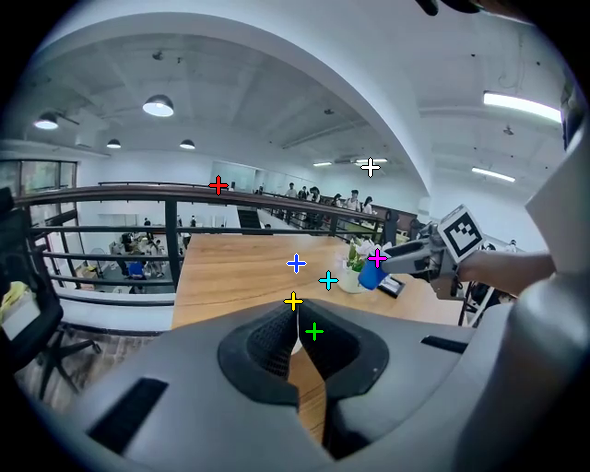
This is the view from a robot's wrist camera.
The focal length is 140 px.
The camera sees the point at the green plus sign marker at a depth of 8.4 cm.
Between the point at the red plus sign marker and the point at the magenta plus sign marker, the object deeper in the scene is the point at the red plus sign marker.
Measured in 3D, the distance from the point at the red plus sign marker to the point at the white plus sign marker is 608.9 cm.
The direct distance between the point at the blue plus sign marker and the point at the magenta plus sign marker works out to 37.2 cm.
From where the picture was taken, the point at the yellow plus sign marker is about 10.2 cm away.
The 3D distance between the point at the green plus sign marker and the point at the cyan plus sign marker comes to 43.6 cm.
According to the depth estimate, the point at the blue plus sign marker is 57.9 cm from the camera.
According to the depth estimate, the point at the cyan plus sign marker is 49.2 cm from the camera.
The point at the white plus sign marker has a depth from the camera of 484.6 cm.
